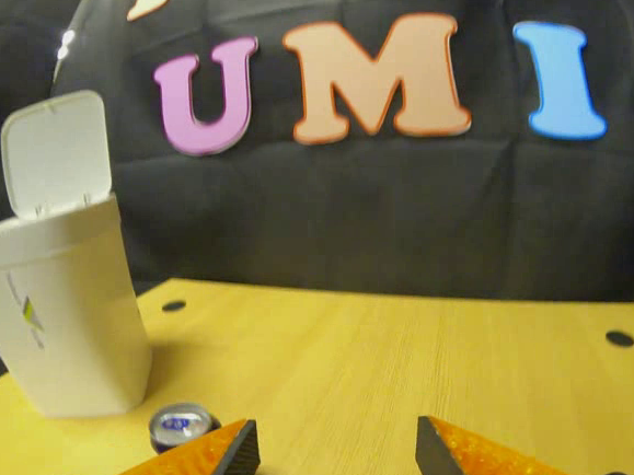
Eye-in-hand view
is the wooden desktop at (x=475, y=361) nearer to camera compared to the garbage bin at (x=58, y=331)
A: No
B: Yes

A

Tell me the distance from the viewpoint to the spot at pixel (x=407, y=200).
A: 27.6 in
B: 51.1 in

A

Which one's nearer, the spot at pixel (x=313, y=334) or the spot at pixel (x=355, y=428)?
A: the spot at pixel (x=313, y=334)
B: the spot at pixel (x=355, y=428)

B

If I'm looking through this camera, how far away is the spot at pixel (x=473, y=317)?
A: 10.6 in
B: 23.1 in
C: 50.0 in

B

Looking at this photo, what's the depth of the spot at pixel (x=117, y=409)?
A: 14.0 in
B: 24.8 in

A

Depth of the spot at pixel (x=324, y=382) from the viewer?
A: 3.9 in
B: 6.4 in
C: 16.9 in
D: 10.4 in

C

